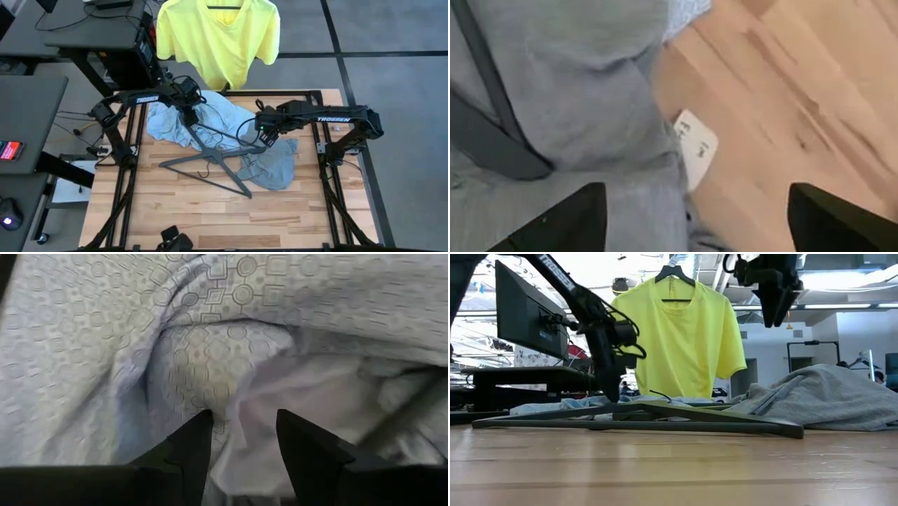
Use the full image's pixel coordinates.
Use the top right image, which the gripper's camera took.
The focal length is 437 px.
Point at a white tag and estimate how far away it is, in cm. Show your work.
Location: (693, 147)
Endpoints: (690, 111), (706, 174)
Span in pixels = √((706 - 690)² + (174 - 111)²) = 65 px
True span ≈ 4.6 cm
Depth = focal length × true span / span in pixels = 437 × 4.6 / 65 = 30.9 cm
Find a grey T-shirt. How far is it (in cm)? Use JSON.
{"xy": [504, 220], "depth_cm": 23.0}
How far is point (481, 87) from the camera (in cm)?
25.1
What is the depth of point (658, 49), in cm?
28.2
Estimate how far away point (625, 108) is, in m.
0.246
